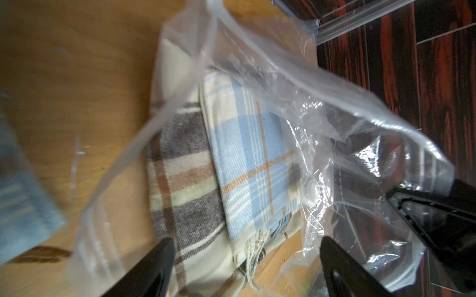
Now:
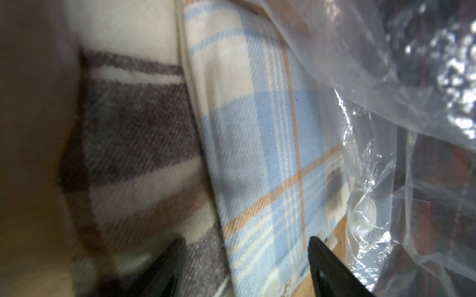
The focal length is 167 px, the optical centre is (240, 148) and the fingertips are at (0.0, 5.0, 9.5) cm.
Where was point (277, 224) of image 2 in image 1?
[253, 193]
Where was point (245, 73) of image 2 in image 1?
[233, 106]
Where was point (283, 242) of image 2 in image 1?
[257, 204]
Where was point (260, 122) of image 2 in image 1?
[241, 132]
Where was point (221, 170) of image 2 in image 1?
[220, 157]
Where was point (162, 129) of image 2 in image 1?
[191, 135]
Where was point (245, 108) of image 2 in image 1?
[233, 124]
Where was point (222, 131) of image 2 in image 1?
[220, 136]
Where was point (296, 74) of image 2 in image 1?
[263, 105]
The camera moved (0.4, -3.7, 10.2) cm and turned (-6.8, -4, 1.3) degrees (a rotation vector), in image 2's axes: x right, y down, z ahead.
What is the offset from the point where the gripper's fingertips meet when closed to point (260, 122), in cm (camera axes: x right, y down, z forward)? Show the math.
Same point in image 1: (241, 132)
Lens distortion: small, but non-square pixels can throw off triangulation
Depth by eye ~ 11.5 cm
Right of the camera ~ 1.4 cm
Down from the camera ~ -1.6 cm
Offset = (right, down, depth) - fingertips = (1.4, -1.6, 11.5) - (0.0, 5.0, 9.5) = (1.4, -6.6, 2.0) cm
Between the fingers? no
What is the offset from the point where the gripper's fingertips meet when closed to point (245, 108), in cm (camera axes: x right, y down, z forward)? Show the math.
Same point in image 1: (233, 124)
Lens distortion: small, but non-square pixels can throw off triangulation
Depth by eye ~ 10.6 cm
Right of the camera = (x - centre x) * depth / focal length = (245 - 240) * 10.6 / 167 = 0.3 cm
Down from the camera = (y - centre y) * depth / focal length = (108 - 148) * 10.6 / 167 = -2.5 cm
Offset = (right, down, depth) - fingertips = (0.3, -2.5, 10.6) - (0.0, 5.0, 9.5) = (0.3, -7.5, 1.1) cm
Between the fingers? no
